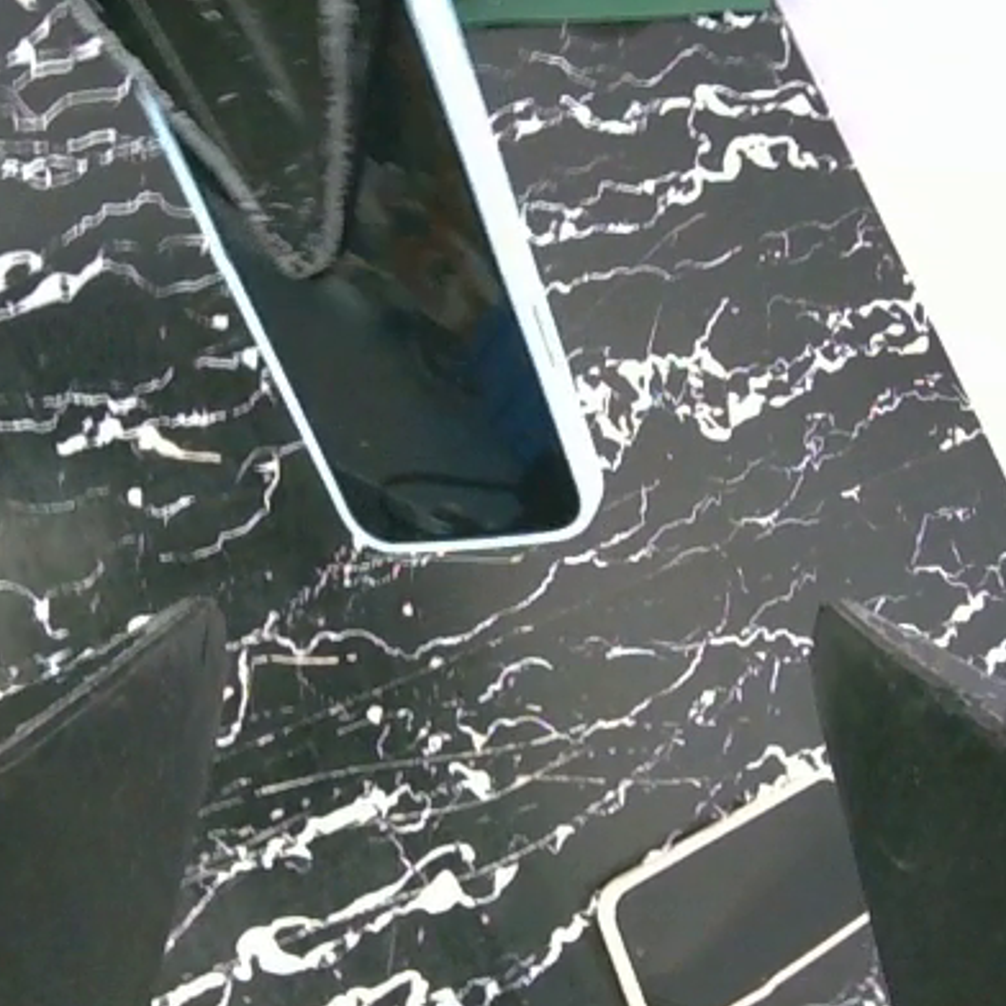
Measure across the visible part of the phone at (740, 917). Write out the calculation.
True size ≈ 8.0 cm
Endpoints: (694, 836), (779, 985)
Size in the image = √((779 − 694)² + (985 − 836)²) = 172 px
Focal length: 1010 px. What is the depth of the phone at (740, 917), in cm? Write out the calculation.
Depth = focal length × true size ÷ size in the image = 1010 × 8.0 ÷ 172 = 47.0 cm
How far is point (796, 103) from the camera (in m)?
0.665
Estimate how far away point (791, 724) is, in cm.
52.5
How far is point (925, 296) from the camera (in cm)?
66.2
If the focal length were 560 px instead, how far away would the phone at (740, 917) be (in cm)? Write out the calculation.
Depth = focal length × true size ÷ size in the image = 560 × 8.0 ÷ 172 = 26.0 cm
